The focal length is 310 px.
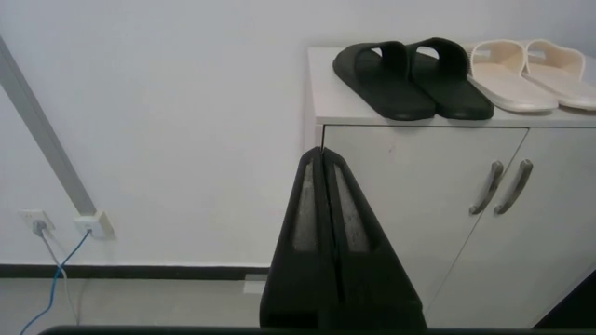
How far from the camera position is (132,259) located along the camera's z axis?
33.58 inches

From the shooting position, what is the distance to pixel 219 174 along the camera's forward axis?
677mm

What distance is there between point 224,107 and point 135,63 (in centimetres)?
16.8

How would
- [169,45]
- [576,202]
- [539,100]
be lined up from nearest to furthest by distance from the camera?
[539,100]
[576,202]
[169,45]

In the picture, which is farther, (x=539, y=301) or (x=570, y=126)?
(x=539, y=301)

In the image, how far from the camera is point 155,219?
0.757m

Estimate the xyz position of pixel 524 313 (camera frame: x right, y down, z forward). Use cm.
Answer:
(43.8, 27.5, 57.4)

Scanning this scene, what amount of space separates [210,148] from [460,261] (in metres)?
0.501

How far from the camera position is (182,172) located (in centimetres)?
67.2

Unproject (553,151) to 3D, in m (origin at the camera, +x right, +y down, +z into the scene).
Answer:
(0.296, -0.021, 0.345)

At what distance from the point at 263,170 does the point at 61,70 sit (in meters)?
0.408

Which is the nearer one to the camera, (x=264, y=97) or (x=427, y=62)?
(x=427, y=62)

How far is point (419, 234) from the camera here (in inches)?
16.73

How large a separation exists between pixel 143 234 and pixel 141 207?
3.93 inches

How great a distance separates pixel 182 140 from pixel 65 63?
0.765ft

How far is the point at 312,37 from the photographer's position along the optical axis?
0.513 meters

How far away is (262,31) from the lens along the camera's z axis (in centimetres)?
50.6

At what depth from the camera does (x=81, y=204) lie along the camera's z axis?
0.708m

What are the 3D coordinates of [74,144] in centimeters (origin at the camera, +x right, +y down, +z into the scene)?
(-45.9, -5.2, 62.4)

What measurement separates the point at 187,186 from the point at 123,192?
6.02 inches

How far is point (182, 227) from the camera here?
2.551 ft

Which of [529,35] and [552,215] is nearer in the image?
[552,215]

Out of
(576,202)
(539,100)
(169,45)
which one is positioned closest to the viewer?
(539,100)
